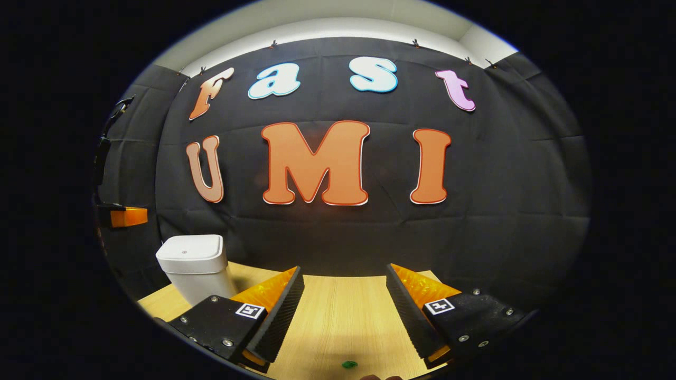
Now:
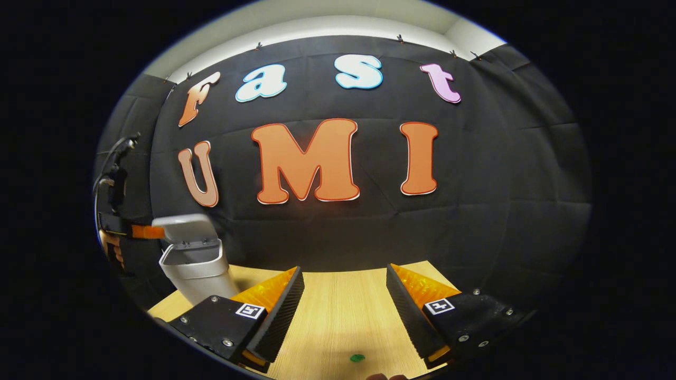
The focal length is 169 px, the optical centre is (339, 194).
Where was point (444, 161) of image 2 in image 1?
[456, 170]
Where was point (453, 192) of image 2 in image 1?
[462, 202]
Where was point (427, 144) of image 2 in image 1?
[439, 152]
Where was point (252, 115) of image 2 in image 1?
[263, 112]
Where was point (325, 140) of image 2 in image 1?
[335, 142]
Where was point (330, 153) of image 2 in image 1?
[341, 156]
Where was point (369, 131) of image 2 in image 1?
[382, 135]
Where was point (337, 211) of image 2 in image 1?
[343, 216]
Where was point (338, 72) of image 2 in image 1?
[352, 73]
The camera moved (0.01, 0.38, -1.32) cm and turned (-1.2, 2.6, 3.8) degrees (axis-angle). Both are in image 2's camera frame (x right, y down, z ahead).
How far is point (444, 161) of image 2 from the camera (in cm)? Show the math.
Same point in image 1: (456, 170)
Lens distortion: too large to triangulate
Depth by eye ≈ 57.2 cm
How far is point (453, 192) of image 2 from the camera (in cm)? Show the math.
Same point in image 1: (462, 202)
Lens distortion: too large to triangulate
Depth by eye ≈ 59.8 cm
